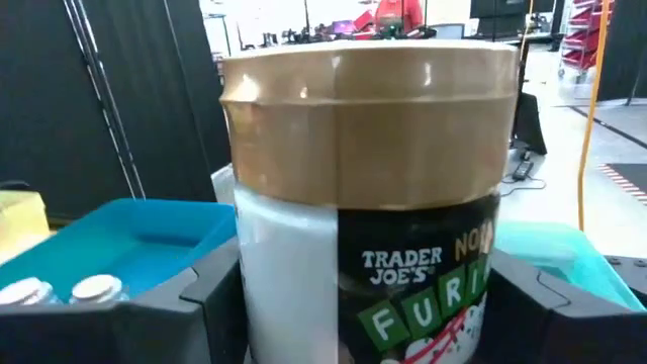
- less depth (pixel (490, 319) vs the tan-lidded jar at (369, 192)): the tan-lidded jar at (369, 192)
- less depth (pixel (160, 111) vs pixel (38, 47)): pixel (38, 47)
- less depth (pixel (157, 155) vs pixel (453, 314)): pixel (453, 314)
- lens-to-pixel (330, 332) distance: 62 millimetres
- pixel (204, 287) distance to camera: 65 millimetres
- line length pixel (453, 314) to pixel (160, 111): 1737 millimetres
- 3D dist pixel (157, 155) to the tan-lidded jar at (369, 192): 1697 millimetres
